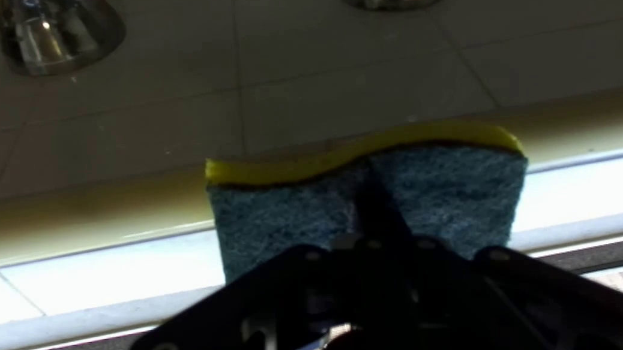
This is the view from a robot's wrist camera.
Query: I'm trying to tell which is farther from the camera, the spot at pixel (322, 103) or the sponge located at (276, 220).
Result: the spot at pixel (322, 103)
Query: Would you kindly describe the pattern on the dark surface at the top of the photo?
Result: It has thin straight lines that divide it into tile-like rectangles.
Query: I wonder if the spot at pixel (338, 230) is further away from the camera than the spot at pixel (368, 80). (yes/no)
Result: no
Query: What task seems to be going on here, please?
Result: Possibly cleaning or wiping a surface
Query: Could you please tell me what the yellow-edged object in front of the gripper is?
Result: A scouring sponge
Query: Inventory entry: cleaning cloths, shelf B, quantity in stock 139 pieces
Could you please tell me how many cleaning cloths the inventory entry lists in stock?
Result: 139 pieces
